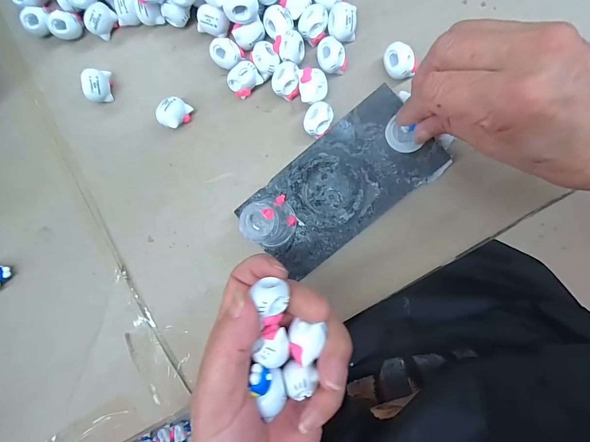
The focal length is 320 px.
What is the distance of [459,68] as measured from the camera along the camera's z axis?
164 mm

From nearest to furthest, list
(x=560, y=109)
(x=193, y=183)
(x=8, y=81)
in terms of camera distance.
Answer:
1. (x=560, y=109)
2. (x=193, y=183)
3. (x=8, y=81)

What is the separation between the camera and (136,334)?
0.273m

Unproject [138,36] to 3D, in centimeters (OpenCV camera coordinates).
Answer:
(-13.9, -16.4, 28.8)

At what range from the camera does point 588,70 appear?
144 millimetres

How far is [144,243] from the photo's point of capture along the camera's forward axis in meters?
0.273

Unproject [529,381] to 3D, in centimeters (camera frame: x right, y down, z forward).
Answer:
(11.8, 8.1, 16.4)

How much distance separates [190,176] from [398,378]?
0.749ft

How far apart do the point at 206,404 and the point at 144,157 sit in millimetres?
207

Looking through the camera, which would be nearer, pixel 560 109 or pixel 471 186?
pixel 560 109

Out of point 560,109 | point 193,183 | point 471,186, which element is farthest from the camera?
point 193,183

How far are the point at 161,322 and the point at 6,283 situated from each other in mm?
152

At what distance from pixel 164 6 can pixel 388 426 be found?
34.1 centimetres

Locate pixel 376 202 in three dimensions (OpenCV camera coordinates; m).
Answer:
(0.060, -0.013, 0.237)

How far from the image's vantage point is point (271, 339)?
6.75 inches

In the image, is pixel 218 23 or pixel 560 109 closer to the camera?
pixel 560 109

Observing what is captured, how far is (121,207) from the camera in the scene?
277mm

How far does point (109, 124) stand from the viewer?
0.289 m

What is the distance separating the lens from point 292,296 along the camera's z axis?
0.581 feet

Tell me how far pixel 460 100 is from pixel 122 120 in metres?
0.269

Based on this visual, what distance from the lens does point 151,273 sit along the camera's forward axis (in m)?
0.273

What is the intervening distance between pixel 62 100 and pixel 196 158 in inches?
5.59

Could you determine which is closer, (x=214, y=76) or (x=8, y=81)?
(x=214, y=76)
